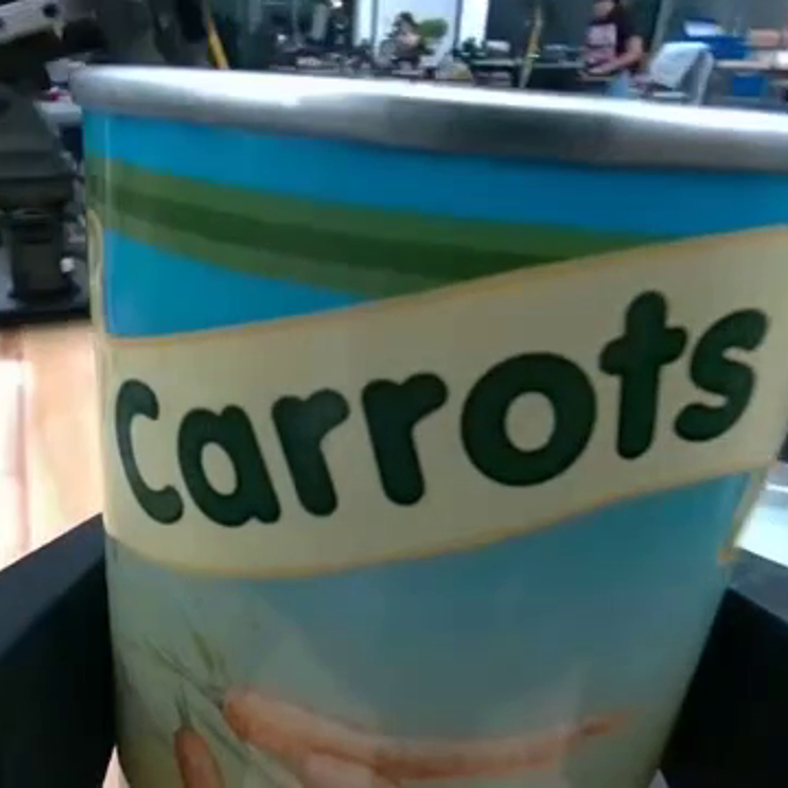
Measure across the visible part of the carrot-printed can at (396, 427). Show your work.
Real size ≈ 6.0 cm
Endpoints: (103, 427), (784, 427)
Size in pixels = 784 - 103 = 681 px
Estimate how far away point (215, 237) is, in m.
0.054
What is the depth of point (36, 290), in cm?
65.4
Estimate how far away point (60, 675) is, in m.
0.073
